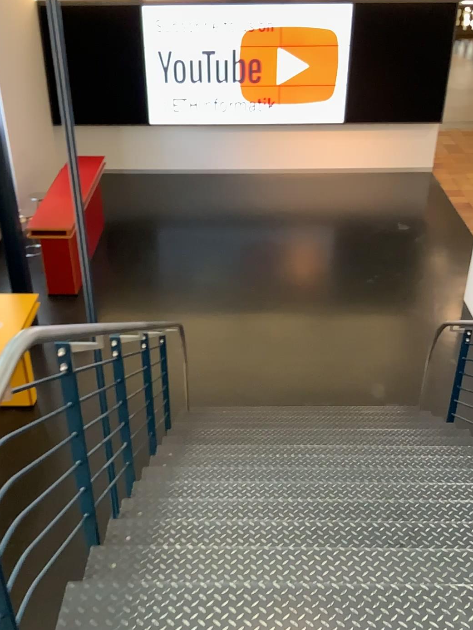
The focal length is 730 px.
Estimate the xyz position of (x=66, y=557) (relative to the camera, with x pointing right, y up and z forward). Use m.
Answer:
(-0.57, -0.81, 2.42)

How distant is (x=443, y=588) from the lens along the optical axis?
225 centimetres

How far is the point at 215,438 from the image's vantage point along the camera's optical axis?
4578 mm

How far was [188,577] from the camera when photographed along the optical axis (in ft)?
7.73

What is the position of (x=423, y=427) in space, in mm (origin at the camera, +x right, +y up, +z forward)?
(1266, -768, 4973)

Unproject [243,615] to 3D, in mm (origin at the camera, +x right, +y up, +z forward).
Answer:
(18, -868, 2110)

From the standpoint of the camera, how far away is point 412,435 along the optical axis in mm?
4741

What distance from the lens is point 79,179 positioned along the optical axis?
9.40ft

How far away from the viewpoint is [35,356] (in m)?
2.38

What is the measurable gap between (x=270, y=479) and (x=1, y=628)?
6.41ft

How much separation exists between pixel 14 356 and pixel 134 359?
2.35 m

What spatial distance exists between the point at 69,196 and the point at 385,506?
1849 millimetres

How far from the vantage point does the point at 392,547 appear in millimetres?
2621

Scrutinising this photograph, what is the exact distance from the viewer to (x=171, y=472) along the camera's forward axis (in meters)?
3.74

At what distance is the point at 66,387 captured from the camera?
8.34ft
